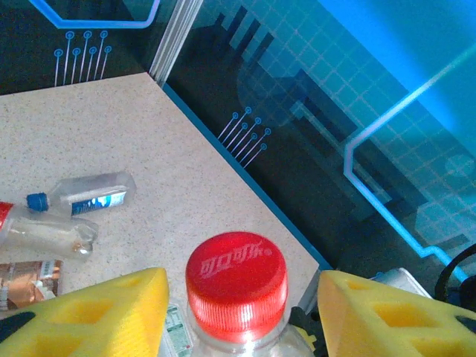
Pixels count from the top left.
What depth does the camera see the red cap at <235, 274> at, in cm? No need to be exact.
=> around 8 cm
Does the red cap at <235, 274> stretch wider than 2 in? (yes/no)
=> no
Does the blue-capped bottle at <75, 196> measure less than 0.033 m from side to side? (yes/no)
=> no
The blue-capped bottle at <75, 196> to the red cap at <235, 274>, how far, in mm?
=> around 461 mm
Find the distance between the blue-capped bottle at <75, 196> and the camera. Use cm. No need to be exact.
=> around 46 cm
